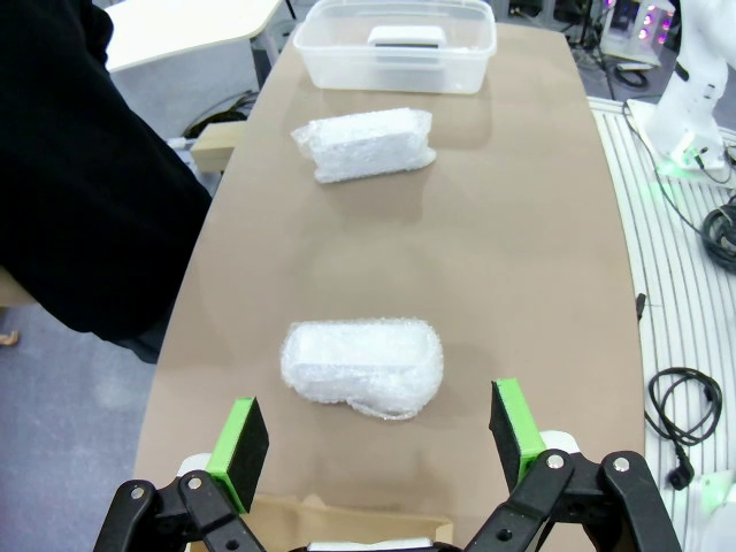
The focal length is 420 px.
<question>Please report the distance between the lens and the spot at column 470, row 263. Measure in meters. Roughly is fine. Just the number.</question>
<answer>0.51</answer>
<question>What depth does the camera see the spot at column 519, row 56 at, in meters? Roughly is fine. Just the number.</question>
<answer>0.70</answer>
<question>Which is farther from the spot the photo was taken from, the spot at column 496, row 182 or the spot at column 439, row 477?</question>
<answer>spot at column 496, row 182</answer>
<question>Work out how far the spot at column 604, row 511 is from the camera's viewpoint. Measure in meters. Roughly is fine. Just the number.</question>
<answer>0.09</answer>
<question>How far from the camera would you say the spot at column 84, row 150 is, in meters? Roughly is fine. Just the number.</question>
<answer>0.45</answer>
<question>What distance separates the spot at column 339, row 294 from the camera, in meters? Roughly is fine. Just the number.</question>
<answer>0.51</answer>
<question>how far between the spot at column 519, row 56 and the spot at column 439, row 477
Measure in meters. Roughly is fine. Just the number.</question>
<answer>0.74</answer>
